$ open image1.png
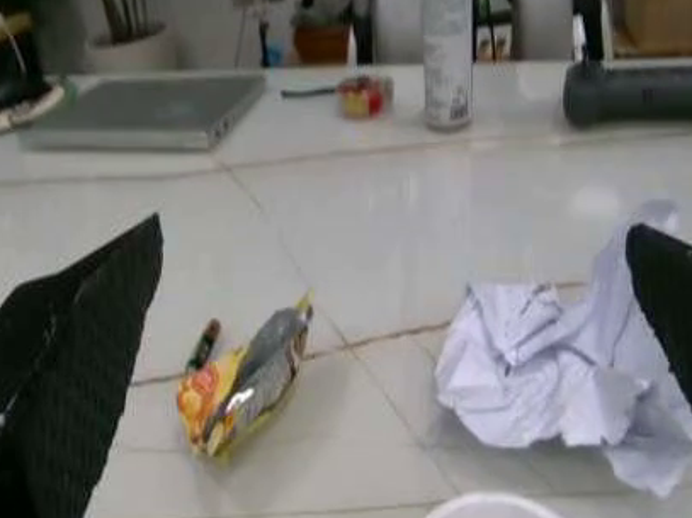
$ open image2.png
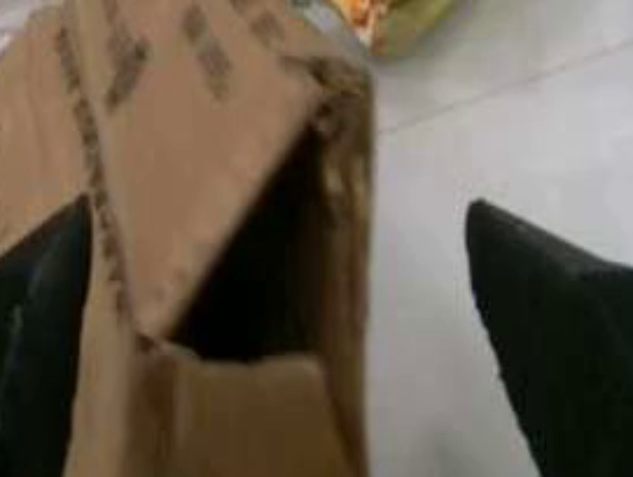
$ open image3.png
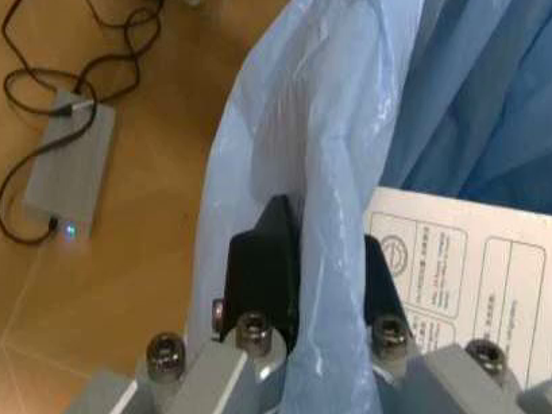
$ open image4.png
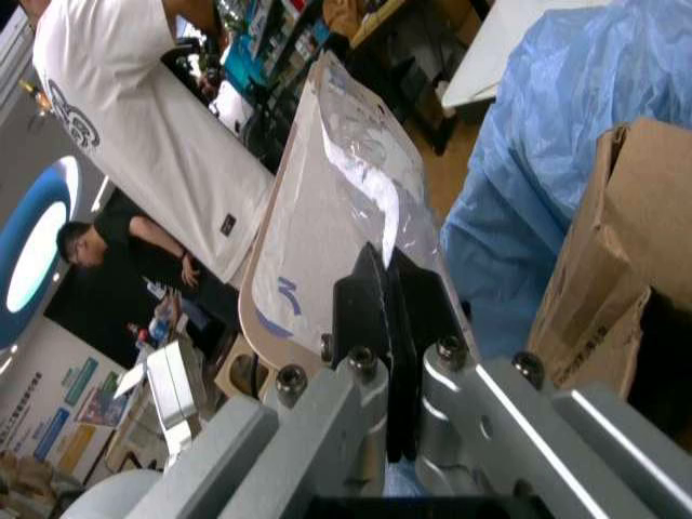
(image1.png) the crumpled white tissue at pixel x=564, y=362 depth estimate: 13.0 in
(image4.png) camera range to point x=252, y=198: 42.6 in
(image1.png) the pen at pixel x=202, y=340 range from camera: 16.1 in
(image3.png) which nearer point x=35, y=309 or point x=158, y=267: point x=35, y=309
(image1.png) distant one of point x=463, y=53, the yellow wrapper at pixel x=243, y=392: point x=463, y=53
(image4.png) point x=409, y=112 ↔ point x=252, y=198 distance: 51.2 in
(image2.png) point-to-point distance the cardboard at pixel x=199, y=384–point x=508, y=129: 5.6 in
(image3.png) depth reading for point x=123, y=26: 48.5 in
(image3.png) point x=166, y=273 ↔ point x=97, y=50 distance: 20.3 in
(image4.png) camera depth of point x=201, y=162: 40.5 in
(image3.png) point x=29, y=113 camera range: 39.0 in
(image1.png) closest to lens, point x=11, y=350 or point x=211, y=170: point x=11, y=350
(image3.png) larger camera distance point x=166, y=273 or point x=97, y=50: point x=97, y=50
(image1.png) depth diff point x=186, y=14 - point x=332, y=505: 93.6 in
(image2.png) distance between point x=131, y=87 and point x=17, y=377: 2.6 in
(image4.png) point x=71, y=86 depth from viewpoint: 34.2 in
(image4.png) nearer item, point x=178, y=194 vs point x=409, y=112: point x=178, y=194
